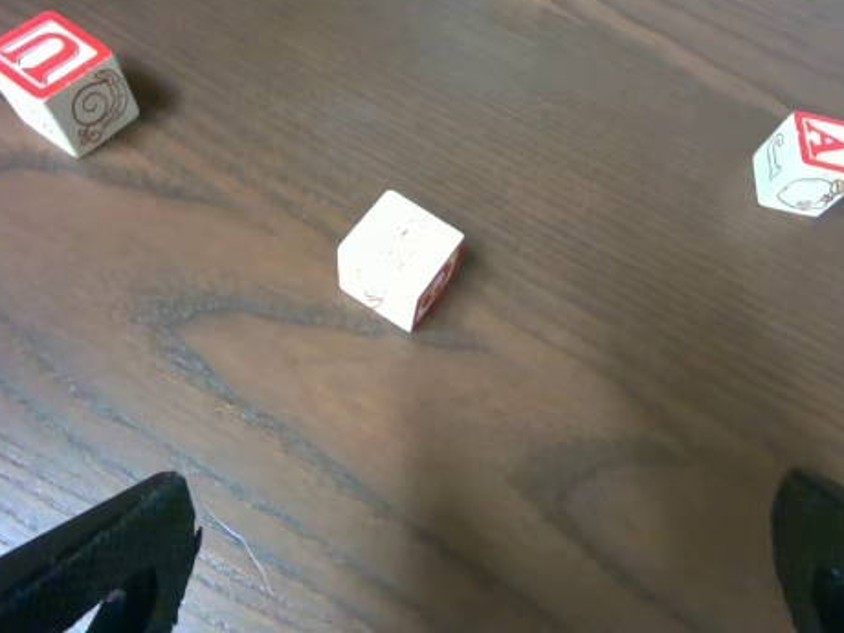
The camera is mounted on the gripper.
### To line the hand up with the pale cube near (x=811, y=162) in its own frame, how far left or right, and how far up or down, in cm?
13.6cm right / 2.3cm up

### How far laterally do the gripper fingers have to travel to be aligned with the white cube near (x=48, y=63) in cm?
14.1cm left

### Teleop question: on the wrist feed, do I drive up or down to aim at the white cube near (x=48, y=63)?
up

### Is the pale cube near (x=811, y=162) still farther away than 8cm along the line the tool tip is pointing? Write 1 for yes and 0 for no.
1

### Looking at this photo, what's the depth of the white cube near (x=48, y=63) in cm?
roughly 19.5cm

